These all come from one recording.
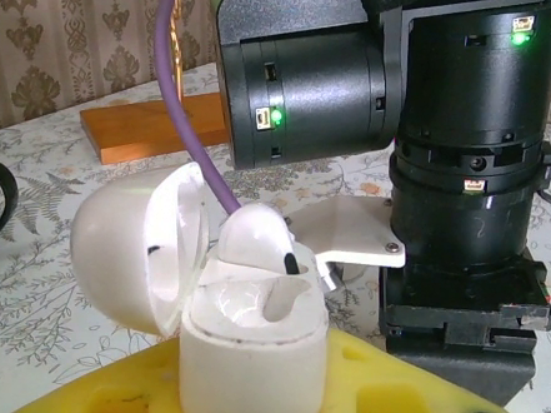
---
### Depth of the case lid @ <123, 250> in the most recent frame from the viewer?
around 6.2 centimetres

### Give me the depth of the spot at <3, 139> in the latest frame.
around 52.7 centimetres

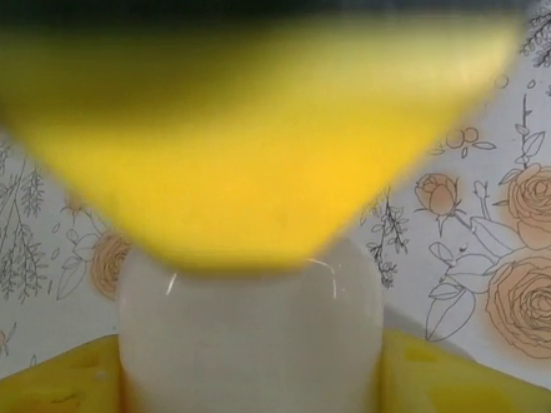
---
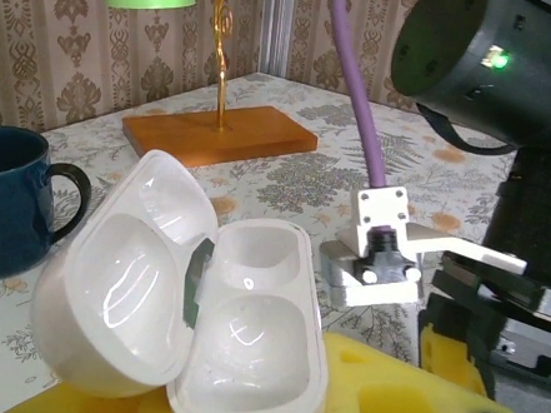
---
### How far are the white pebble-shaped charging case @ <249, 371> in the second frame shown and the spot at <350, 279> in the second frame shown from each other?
around 2.0 centimetres

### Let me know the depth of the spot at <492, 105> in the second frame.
around 21.5 centimetres

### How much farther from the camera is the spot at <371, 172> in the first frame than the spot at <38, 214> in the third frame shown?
16.3 centimetres

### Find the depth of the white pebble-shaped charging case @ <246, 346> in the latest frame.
around 7.0 centimetres

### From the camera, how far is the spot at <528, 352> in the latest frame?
around 19.7 centimetres

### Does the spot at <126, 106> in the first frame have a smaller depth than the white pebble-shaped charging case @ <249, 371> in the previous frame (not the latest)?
no

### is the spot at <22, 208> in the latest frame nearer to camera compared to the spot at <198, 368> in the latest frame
no

